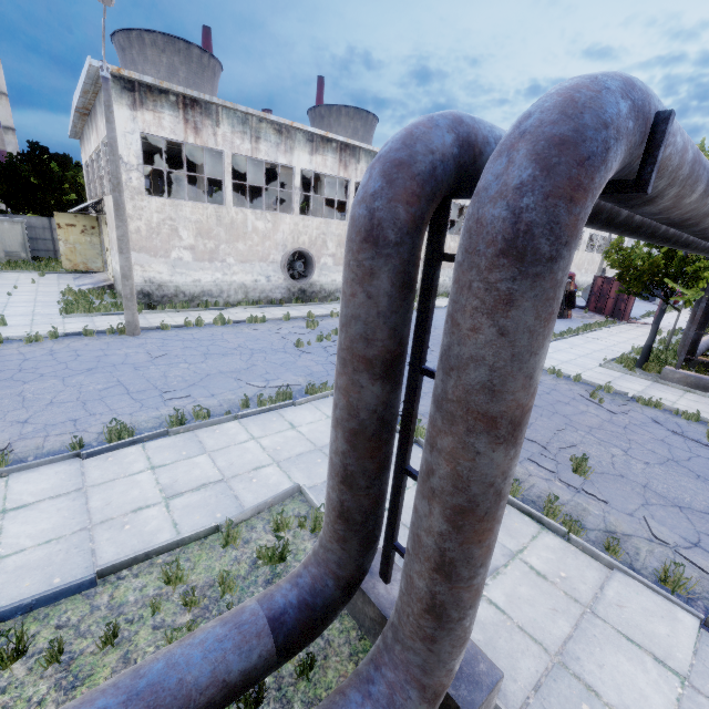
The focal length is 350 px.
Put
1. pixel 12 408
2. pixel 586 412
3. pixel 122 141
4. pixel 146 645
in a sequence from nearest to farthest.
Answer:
pixel 146 645, pixel 12 408, pixel 586 412, pixel 122 141

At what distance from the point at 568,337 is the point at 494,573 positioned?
19.0m

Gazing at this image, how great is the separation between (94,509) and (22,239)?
33722 millimetres

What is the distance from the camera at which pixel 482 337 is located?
1834 millimetres

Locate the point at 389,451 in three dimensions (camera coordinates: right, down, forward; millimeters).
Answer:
(300, 833, 3045)

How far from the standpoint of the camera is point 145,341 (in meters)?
13.4

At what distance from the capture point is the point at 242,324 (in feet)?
56.0

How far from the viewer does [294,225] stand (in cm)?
2153

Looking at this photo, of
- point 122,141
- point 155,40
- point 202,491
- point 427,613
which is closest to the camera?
point 427,613

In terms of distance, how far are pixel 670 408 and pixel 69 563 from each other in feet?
51.1

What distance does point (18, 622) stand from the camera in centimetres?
396

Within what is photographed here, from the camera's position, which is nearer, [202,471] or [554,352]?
[202,471]

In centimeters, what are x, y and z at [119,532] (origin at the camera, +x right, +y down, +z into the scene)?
(-346, 261, 521)

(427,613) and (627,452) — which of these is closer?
(427,613)

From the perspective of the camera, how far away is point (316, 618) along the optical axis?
10.3 feet

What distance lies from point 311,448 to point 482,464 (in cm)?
607

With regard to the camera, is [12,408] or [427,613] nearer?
[427,613]

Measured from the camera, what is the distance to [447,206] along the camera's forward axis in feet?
9.41

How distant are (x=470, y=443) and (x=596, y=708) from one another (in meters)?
4.03

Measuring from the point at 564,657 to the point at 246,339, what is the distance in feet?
43.9

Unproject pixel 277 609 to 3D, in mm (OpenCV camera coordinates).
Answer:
(-667, 2213, 3072)

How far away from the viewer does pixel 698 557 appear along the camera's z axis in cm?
570

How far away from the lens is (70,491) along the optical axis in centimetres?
587
